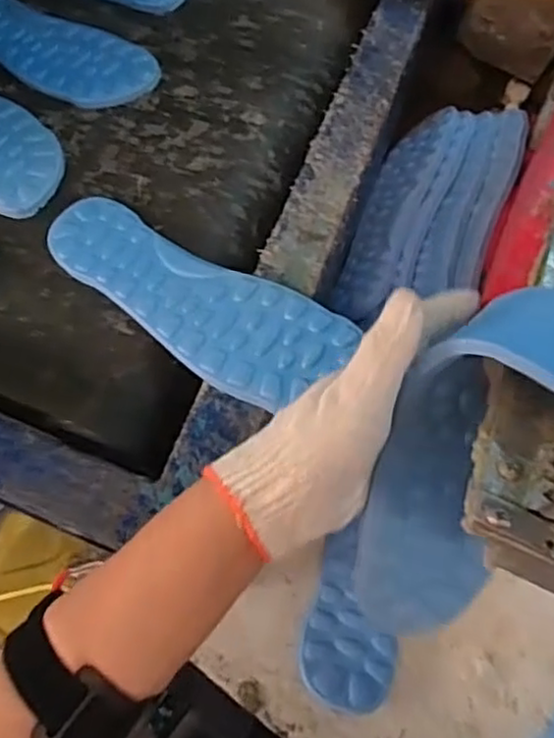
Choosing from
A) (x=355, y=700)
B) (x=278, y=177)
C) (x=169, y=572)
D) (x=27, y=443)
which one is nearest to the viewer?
(x=169, y=572)

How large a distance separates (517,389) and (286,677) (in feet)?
0.85

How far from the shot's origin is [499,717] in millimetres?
471

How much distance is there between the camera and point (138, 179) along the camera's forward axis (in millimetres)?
494

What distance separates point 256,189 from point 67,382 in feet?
0.66

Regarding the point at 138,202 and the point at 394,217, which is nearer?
the point at 138,202

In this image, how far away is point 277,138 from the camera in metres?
0.52

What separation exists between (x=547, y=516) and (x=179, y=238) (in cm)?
29.7

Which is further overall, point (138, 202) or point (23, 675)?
point (138, 202)

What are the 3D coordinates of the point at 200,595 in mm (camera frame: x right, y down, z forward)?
(-35, 98, 320)

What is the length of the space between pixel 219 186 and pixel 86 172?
0.10m

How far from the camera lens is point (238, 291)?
0.44 m

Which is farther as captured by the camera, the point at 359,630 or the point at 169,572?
the point at 359,630

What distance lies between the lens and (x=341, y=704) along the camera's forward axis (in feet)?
1.51

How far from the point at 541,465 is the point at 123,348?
0.852ft

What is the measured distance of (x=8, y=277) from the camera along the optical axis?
0.46 m

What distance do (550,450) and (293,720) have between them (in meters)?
0.26

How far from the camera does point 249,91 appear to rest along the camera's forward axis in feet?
1.71

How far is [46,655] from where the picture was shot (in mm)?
315

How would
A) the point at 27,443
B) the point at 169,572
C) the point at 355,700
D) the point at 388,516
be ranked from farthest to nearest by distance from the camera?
the point at 355,700 > the point at 27,443 > the point at 388,516 > the point at 169,572

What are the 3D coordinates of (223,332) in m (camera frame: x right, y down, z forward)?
(-0.035, -0.026, 0.431)

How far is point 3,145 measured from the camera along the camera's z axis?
499 mm

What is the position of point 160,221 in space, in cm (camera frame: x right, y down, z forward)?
(-8.5, -10.9, 47.8)
